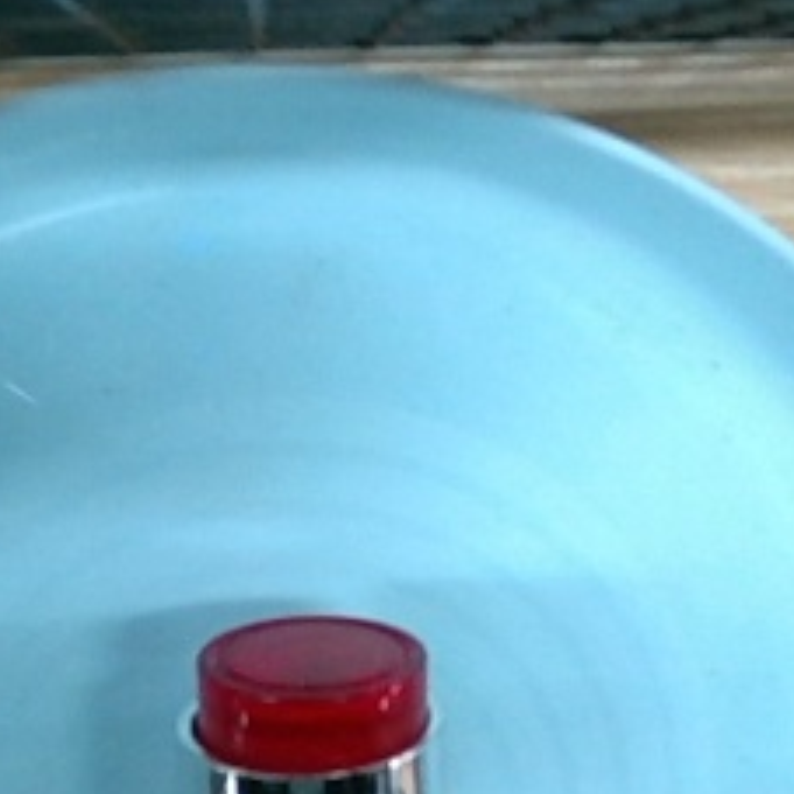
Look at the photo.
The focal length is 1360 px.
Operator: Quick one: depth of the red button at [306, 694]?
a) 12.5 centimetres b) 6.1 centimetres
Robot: a) 12.5 centimetres
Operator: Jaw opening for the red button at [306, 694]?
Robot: 2.2 centimetres.
